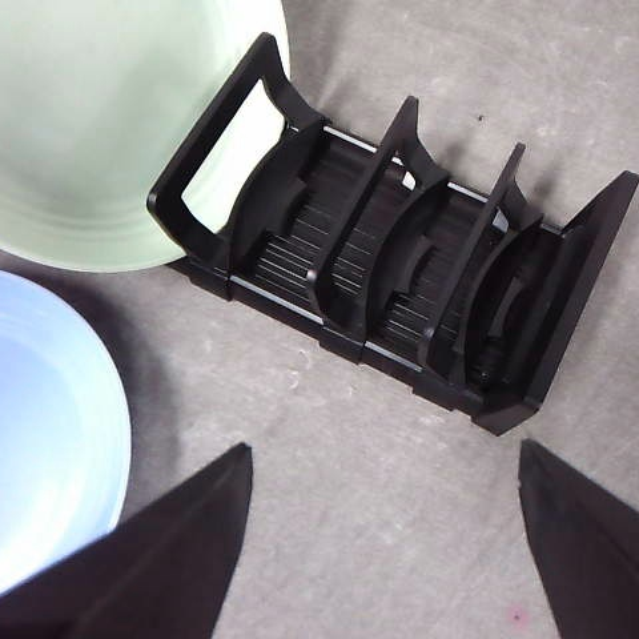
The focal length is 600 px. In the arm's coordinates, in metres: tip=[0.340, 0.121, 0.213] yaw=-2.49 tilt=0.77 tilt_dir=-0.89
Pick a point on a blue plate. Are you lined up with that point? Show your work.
Blue plate: at (36, 409)
Spot straight below the gripper: (391, 523)
Offset right in the picture ≈ -0.177 m
Offset up in the picture ≈ 0.052 m
Picture right, in the arm's axes = (cos(yaw), sin(yaw)) = (cos(-2.49), sin(-2.49)) = (-0.795, -0.606)
Picture up, in the arm's axes = (-sin(yaw), cos(yaw)) = (0.606, -0.795)
Move = offset right × picture right + offset up × picture up = -0.177 × (-0.795, -0.606) + 0.052 × (0.606, -0.795) = (0.172, 0.066) m
Target = tip + move = (0.340, 0.121) + (0.172, 0.066) = (0.512, 0.187) m
Distance to move = √(0.172² + 0.066²) = 0.184 m
Lined up (within 0.02 m)? 0.184 ≥ 0.02, so no
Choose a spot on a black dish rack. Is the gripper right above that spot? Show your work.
Black dish rack: at (413, 253)
Spot straight below the gripper: (391, 523)
Offset right in the picture ≈ 0.012 m
Offset up in the picture ≈ 0.137 m
Picture right, in the arm's axes = (cos(yaw), sin(yaw)) = (cos(-2.49), sin(-2.49)) = (-0.795, -0.606)
Picture up, in the arm's axes = (-sin(yaw), cos(yaw)) = (0.606, -0.795)
Move = offset right × picture right + offset up × picture up = 0.012 × (-0.795, -0.606) + 0.137 × (0.606, -0.795) = (0.073, -0.116) m
Target = tip + move = (0.340, 0.121) + (0.073, -0.116) = (0.413, 0.005) m
Distance to move = √(0.073² + (-0.116)²) = 0.137 m
Lined up (within 0.02 m)? 0.137 ≥ 0.02, so no
